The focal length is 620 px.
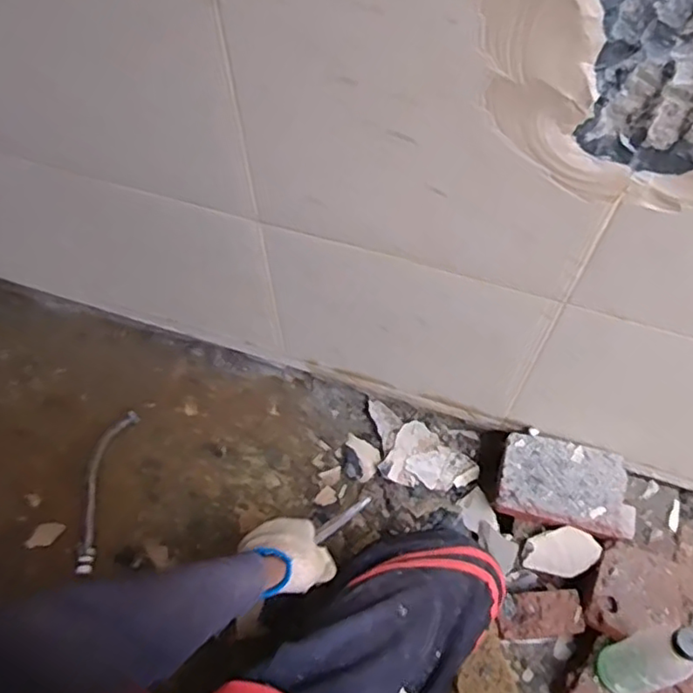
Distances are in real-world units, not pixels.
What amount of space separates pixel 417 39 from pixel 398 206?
173mm

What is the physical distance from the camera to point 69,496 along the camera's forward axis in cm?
87.5

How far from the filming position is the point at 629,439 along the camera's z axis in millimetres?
787

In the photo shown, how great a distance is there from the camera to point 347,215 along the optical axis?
61.4 centimetres

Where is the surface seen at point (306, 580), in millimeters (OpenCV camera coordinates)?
(-42, 247, 652)

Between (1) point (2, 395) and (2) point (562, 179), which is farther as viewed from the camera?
(1) point (2, 395)

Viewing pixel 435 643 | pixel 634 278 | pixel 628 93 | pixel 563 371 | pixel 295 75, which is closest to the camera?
pixel 628 93

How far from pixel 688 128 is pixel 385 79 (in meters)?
0.219

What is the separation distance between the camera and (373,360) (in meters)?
0.844

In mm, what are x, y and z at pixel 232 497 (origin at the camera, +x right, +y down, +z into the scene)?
(-165, 218, 897)

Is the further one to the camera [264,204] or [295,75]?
[264,204]

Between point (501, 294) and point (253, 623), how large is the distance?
1.727 feet

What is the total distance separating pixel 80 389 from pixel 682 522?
893mm

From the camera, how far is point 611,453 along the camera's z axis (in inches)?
32.28

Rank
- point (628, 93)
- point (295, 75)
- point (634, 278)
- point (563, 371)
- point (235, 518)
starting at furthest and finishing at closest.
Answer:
point (235, 518) > point (563, 371) > point (634, 278) > point (295, 75) > point (628, 93)

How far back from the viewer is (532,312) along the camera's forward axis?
64.2cm

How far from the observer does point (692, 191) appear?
1.519ft

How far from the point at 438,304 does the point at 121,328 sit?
1.818 feet

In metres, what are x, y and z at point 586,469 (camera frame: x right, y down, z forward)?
(0.314, 0.160, 0.808)

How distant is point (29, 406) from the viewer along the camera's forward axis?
0.947m

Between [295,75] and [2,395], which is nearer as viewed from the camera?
[295,75]

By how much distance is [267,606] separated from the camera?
811 mm

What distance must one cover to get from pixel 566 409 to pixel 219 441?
49.7 cm
